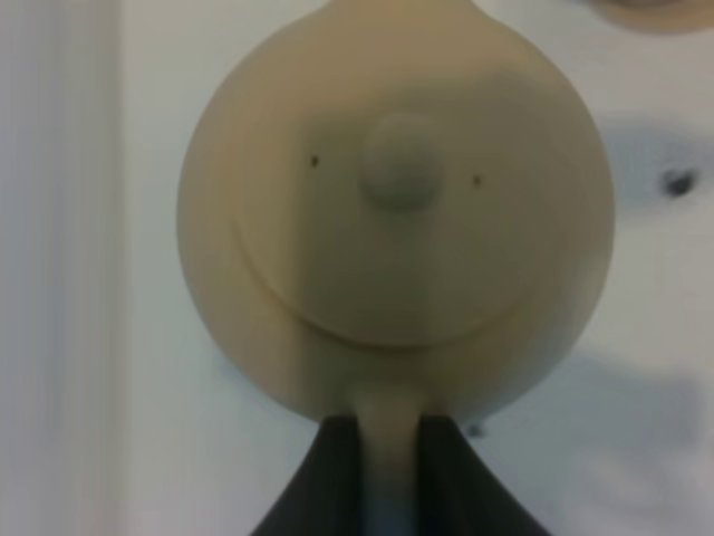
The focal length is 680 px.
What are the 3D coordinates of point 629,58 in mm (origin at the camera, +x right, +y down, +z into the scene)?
(77, -57, 192)

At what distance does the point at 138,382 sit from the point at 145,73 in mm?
131

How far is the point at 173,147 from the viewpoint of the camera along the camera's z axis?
0.916ft

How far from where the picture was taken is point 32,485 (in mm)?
307

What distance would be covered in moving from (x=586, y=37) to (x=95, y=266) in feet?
0.693

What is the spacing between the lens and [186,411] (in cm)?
29.0

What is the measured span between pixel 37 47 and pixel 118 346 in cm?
12.6

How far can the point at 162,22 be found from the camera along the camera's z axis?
27.1 cm

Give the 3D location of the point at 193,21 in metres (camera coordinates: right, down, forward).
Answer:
(-0.063, -0.095, 0.268)

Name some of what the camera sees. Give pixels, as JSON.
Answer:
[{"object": "brown teapot", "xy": [391, 213]}]

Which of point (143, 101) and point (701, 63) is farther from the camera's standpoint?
point (143, 101)

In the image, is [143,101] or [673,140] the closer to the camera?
[673,140]

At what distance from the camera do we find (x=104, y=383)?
30.1 cm

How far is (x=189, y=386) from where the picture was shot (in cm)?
28.9

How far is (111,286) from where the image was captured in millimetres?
292

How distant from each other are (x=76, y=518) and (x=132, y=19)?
0.216 metres

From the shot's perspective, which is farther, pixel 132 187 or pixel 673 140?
pixel 132 187

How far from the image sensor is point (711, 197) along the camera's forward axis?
0.583ft
